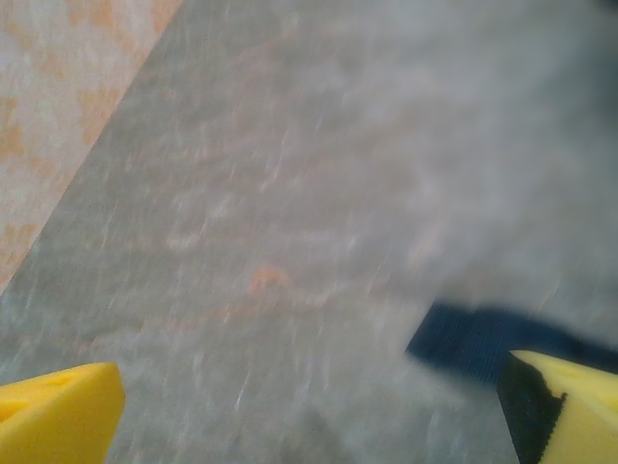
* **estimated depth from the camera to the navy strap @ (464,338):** 14.7 centimeters
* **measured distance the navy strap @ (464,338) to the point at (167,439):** 13.2 centimeters
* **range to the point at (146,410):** 17.1 centimeters
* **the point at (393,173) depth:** 19.0 centimeters
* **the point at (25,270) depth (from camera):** 23.7 centimeters
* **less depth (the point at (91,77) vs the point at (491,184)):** the point at (491,184)
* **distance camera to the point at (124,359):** 18.7 centimeters
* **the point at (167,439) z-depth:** 16.3 centimeters
